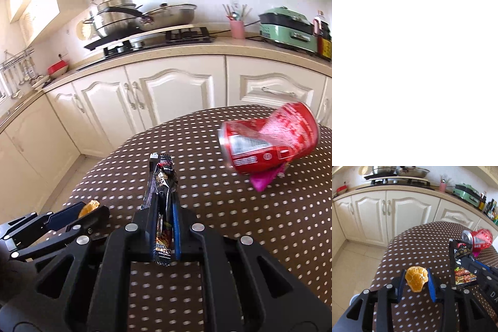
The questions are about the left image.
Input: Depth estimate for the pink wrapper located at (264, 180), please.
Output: approx. 5.4 in
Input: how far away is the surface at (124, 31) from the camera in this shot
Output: approx. 25.0 in
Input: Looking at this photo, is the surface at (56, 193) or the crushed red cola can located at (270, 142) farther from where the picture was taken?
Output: the surface at (56, 193)
